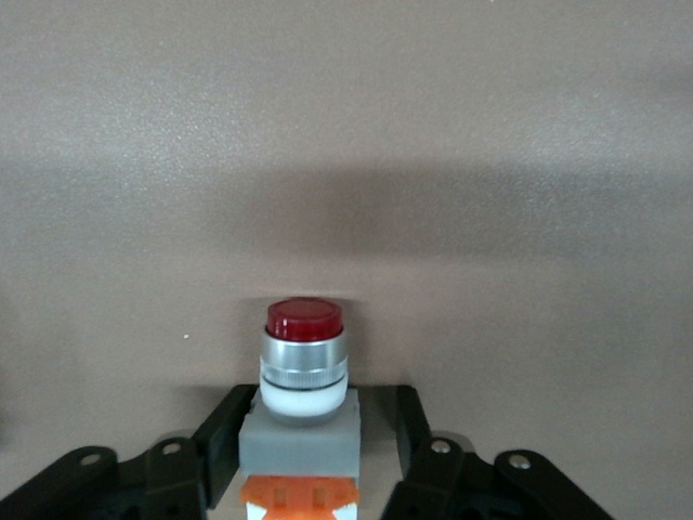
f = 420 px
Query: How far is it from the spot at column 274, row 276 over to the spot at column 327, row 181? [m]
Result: That's roughly 0.037 m.
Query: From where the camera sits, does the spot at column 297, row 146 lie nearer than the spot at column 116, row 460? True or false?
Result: False.
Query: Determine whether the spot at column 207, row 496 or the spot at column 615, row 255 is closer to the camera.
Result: the spot at column 207, row 496
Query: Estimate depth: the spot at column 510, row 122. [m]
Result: It's roughly 0.135 m from the lens.
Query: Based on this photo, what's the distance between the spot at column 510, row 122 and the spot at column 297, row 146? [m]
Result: Close to 0.069 m.
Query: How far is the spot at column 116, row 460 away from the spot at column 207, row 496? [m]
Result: Best guess: 0.027 m.
